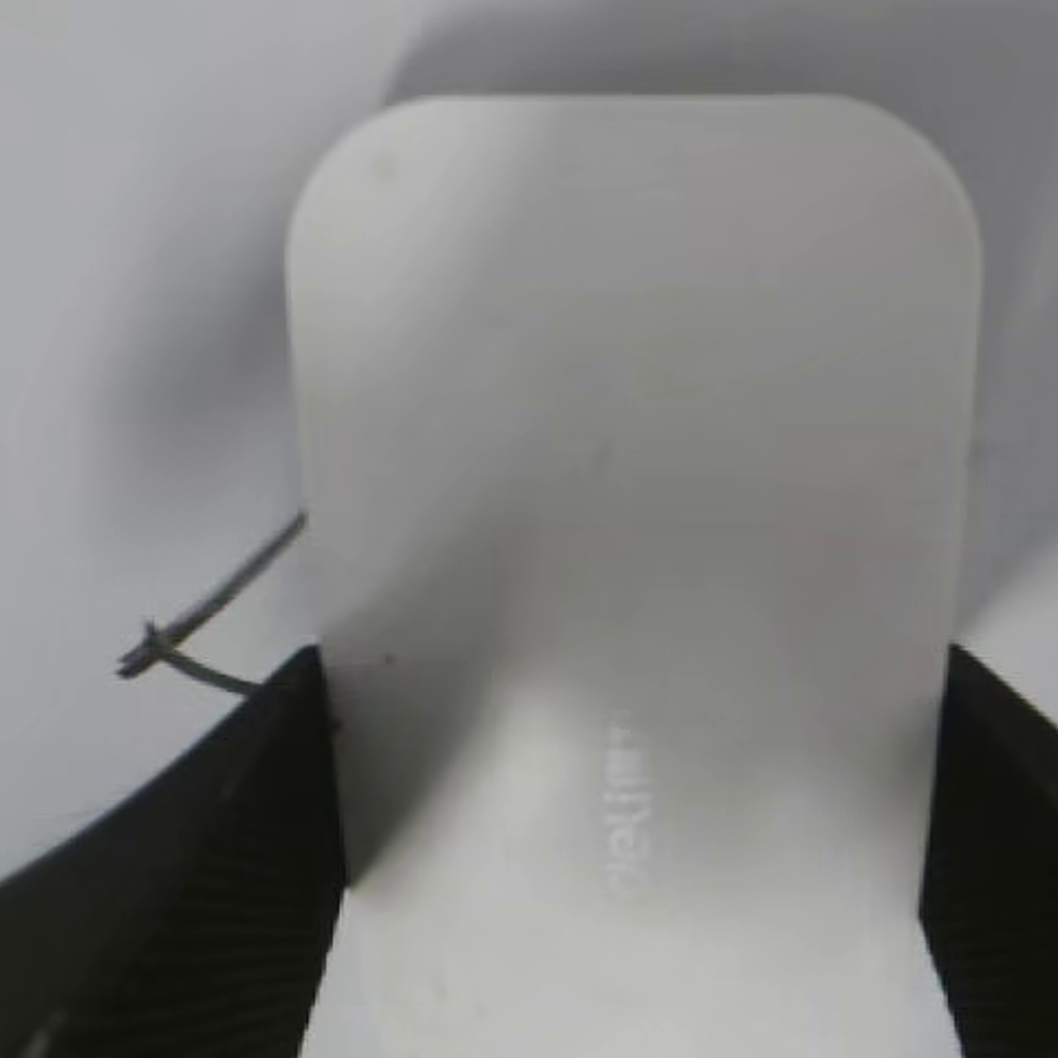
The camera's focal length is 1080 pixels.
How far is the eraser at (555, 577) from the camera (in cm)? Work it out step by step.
Actual size ≈ 6.3 cm
Endpoints: (316, 577), (955, 577)
Size in pixels = 955 - 316 = 639 px
Depth = focal length * actual size / size in pixels = 1080 * 6.3 / 639 = 10.6 cm
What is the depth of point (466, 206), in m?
0.095
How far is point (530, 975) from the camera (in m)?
0.121
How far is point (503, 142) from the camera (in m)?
0.094
